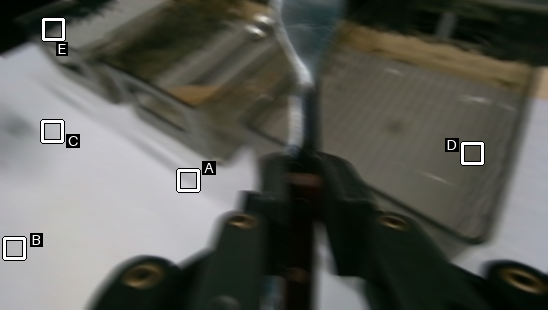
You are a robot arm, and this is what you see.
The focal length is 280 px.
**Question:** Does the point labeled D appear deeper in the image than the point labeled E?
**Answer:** no

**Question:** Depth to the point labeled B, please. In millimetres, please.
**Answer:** 238 mm

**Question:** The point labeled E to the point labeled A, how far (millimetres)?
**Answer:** 320 mm

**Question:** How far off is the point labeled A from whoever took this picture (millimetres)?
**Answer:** 263 mm

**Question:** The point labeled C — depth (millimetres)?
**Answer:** 330 mm

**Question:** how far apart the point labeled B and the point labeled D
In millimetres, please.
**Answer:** 407 mm

